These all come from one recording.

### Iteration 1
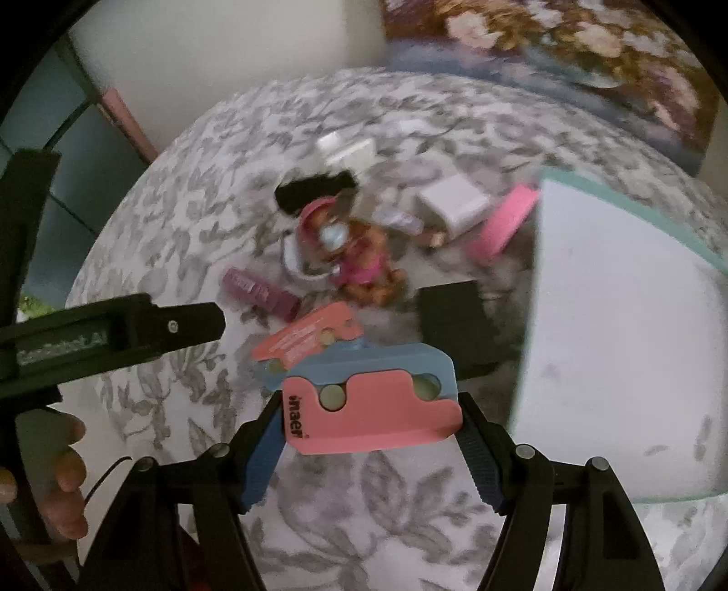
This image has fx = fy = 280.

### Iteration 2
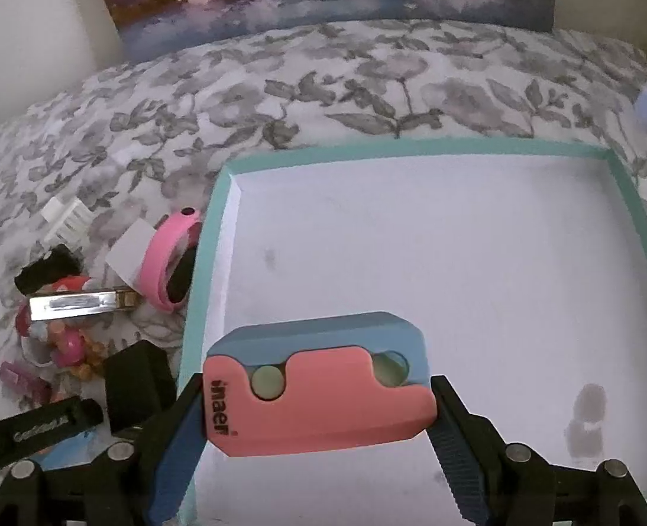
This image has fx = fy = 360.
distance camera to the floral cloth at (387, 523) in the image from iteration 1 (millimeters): 132
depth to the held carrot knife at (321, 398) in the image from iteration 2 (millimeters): 94
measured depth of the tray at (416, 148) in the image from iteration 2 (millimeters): 226
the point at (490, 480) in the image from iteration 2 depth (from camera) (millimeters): 62
